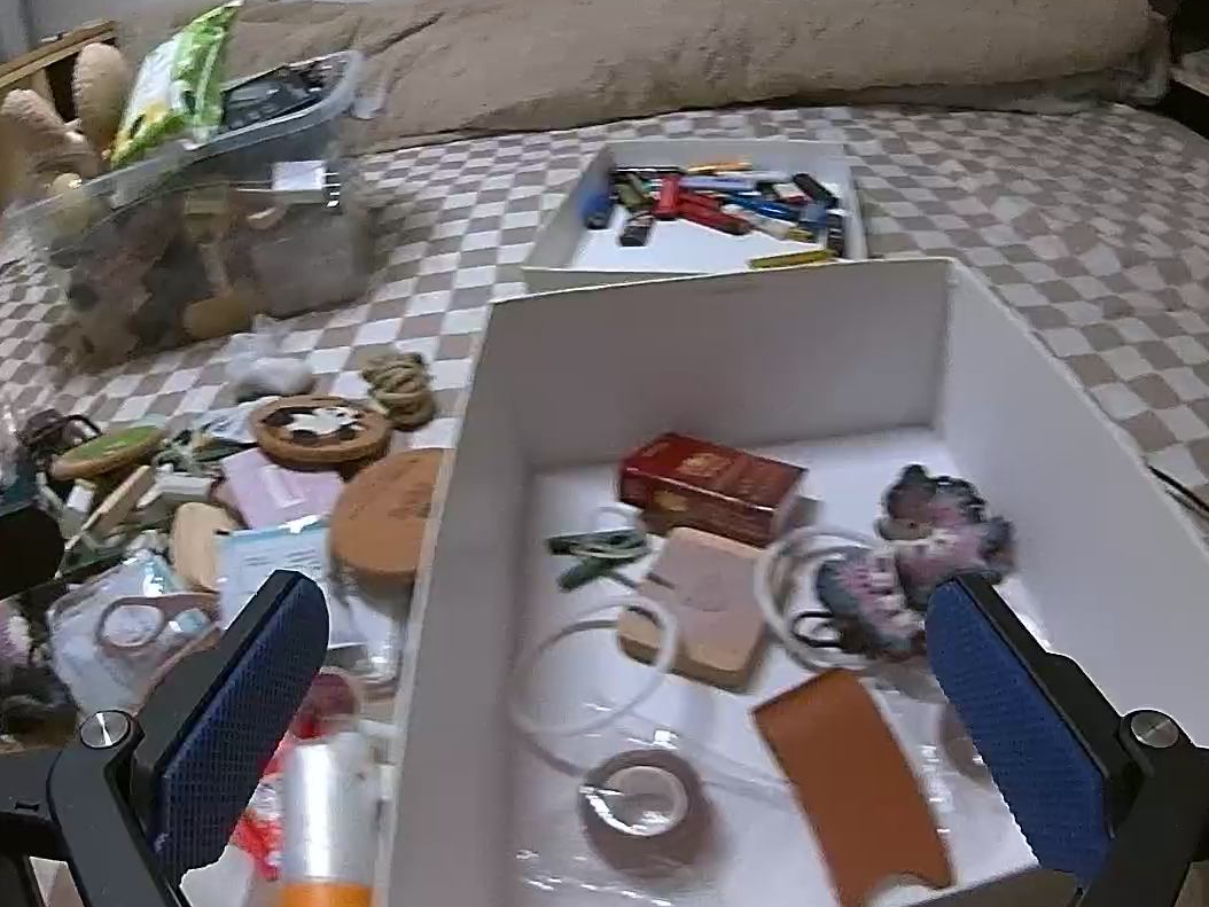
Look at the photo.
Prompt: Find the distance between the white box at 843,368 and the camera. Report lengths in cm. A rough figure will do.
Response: I'd say 40 centimetres.

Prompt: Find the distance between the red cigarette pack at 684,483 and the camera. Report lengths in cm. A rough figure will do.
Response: I'd say 36 centimetres.

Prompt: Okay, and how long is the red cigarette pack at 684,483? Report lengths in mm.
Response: I'd say 91 millimetres.

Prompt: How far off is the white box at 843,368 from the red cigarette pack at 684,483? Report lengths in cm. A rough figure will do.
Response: approx 12 centimetres

